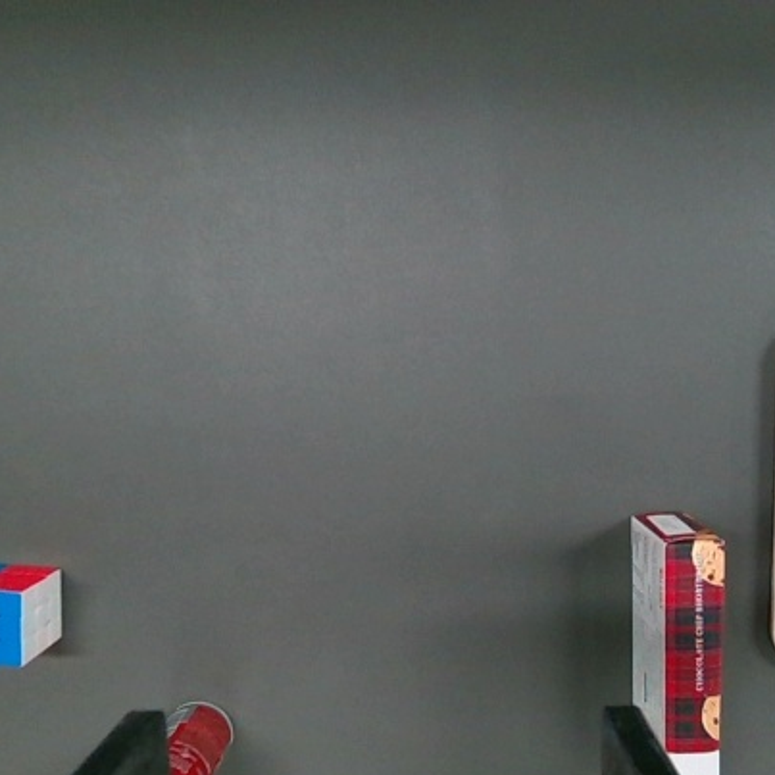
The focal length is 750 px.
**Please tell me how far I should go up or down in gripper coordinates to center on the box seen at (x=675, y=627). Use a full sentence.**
The TCP, moving up or down in the gripper's own frame to center on the box seen at (x=675, y=627), needs to go 9.9 cm down.

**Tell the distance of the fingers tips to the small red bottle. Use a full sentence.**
Measured from the fingertips, the small red bottle is 39.8 cm away.

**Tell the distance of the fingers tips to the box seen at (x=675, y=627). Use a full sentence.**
Measured from the fingertips, the box is 35.9 cm away.

